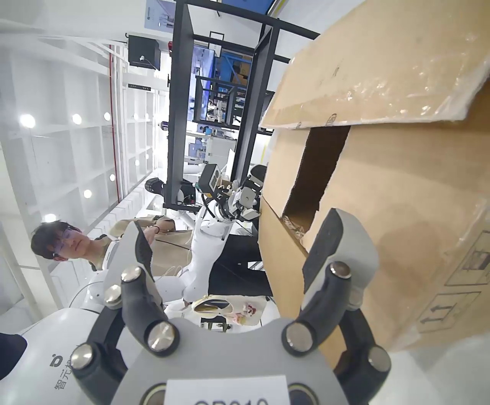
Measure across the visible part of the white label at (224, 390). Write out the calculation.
Real span ≈ 3.2 cm
Edges: (166, 390), (287, 390)
Span in pixels = 287 - 166 = 121 px
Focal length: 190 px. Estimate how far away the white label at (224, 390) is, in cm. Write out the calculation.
Distance from the camera = focal length · real span / span in pixels = 190 · 3.2 / 121 = 5.0 cm
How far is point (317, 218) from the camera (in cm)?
18.9
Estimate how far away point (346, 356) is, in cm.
6.9
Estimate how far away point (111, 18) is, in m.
2.678
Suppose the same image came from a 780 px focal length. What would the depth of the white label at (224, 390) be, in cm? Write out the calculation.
Distance from the camera = focal length · real span / span in pixels = 780 · 3.2 / 121 = 20.6 cm
